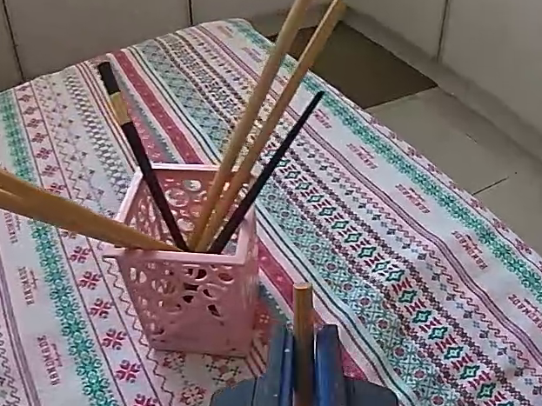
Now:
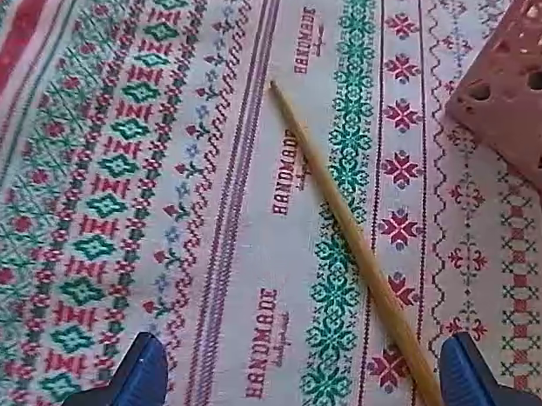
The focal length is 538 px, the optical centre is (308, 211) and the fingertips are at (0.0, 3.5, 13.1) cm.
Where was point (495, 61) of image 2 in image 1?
[146, 309]
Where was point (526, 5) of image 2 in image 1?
[130, 275]
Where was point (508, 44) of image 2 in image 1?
[143, 297]
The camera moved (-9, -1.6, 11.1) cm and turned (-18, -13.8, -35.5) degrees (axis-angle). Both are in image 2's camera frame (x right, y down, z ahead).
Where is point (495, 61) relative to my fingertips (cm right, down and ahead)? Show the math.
In image 1: (146, 309)
Lens distortion: too large to triangulate
Estimated depth ~ 21.4 cm
Right of the camera ~ 8.0 cm
Down from the camera ~ -6.4 cm
Offset = (right, down, depth) - fingertips = (8.0, -6.4, 21.4) - (0.0, 3.5, 13.1) = (8.0, -9.9, 8.3) cm
Between the fingers? no
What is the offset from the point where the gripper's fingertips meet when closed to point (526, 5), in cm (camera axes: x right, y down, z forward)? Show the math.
In image 1: (130, 275)
Lens distortion: too large to triangulate
Estimated depth ~ 18.4 cm
Right of the camera ~ 8.4 cm
Down from the camera ~ -7.9 cm
Offset = (right, down, depth) - fingertips = (8.4, -7.9, 18.4) - (0.0, 3.5, 13.1) = (8.4, -11.4, 5.3) cm
Between the fingers? no
